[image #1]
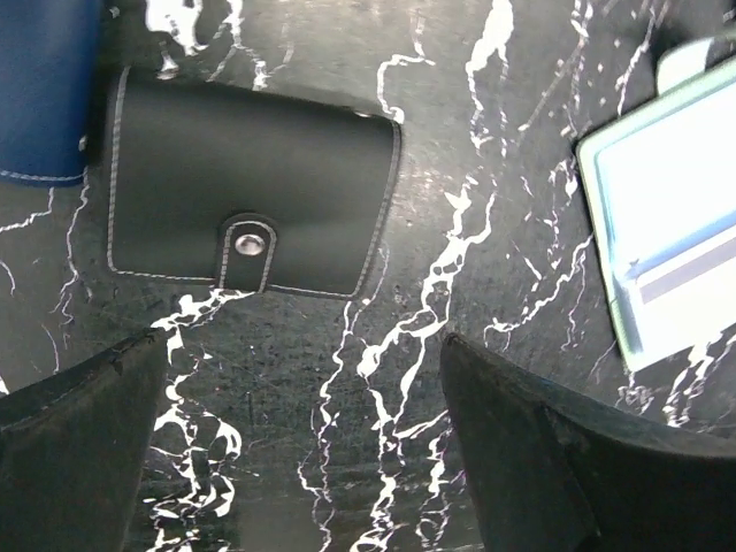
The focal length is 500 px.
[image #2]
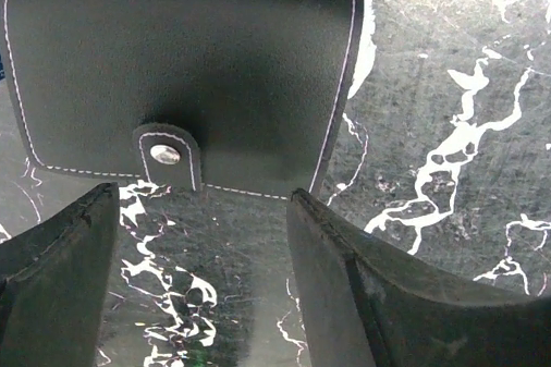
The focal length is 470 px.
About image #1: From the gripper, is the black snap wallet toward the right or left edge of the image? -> left
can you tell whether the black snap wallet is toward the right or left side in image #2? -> left
